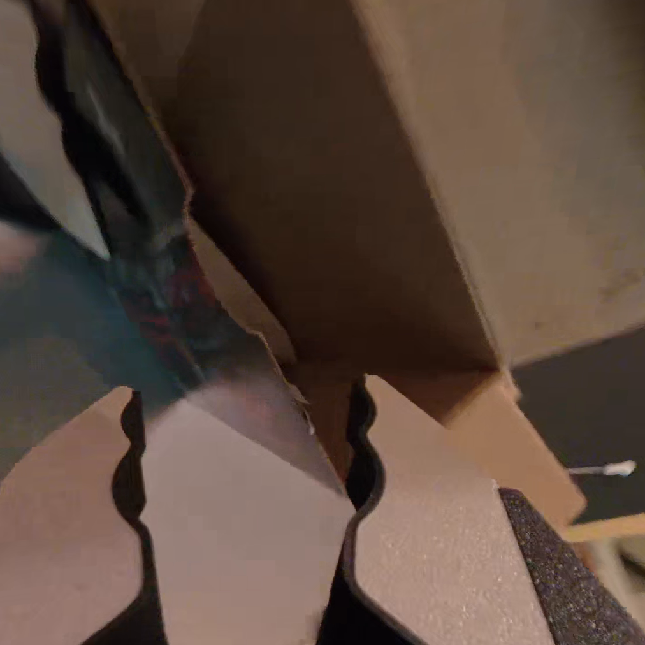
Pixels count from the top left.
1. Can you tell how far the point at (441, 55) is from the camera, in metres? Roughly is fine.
~0.13 metres
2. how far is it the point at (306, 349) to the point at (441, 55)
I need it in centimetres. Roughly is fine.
~12 centimetres
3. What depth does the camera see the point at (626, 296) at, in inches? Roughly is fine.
~5 inches
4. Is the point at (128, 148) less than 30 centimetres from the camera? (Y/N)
Y
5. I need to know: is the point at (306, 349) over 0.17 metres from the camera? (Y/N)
Y
